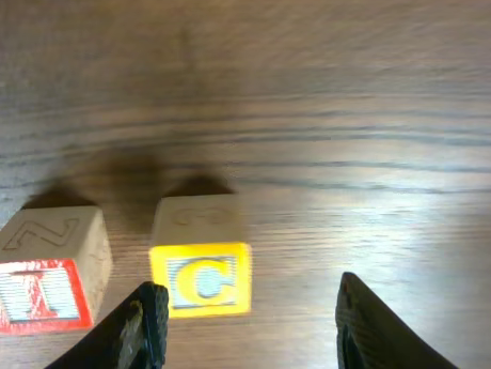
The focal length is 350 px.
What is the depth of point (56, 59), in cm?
10.5
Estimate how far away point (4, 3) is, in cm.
9.7
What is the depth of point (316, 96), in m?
0.118
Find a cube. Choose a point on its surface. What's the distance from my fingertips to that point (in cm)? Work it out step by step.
Where the fingertips would meet: at (235, 299), depth ≈ 9.5 cm
Cube: at (41, 267), depth ≈ 10.2 cm
Forward = object depth - fingertip depth = 10.2 - 9.5 = 0.7 cm
Right of the fingertips ≈ -5.8 cm
Down from the fingertips ≈ -0.7 cm
Straight-line distance = √(forward² + right² + down²) = √(0.7² + (-5.8)² + (-0.7)²) = 5.9 cm
